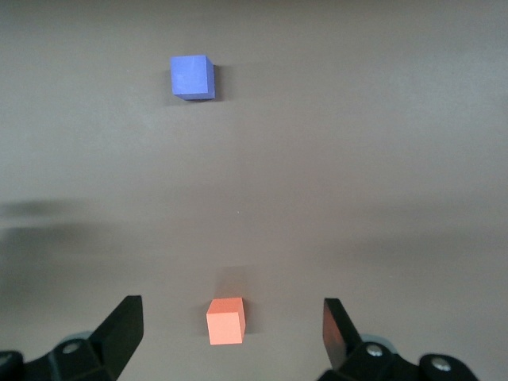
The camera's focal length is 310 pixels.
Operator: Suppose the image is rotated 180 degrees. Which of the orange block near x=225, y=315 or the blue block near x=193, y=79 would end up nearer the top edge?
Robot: the orange block
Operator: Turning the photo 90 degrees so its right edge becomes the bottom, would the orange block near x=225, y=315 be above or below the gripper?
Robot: above
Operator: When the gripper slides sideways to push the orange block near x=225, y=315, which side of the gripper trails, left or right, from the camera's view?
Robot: right
